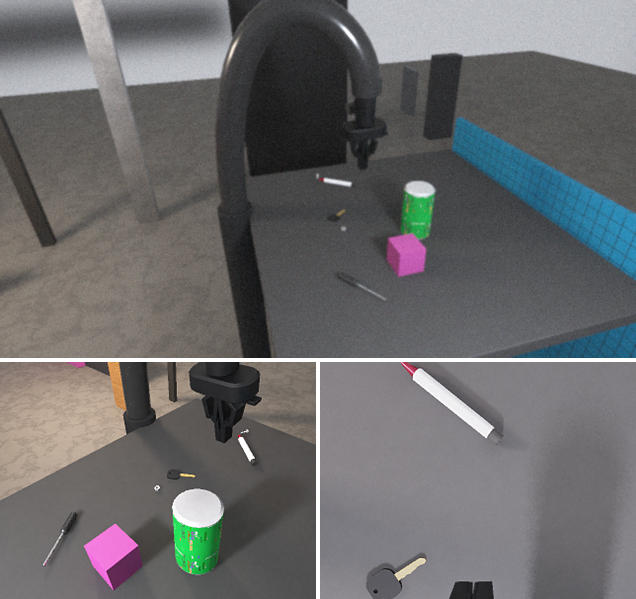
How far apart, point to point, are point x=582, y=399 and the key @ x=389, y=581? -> 0.248 metres
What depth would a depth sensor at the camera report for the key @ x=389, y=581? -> 0.235 metres
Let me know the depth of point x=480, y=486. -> 0.233 metres
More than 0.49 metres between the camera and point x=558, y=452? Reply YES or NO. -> NO
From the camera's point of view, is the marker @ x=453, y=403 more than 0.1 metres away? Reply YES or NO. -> YES
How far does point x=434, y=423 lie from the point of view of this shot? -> 0.234 metres
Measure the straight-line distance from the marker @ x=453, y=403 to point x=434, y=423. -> 0.027 metres
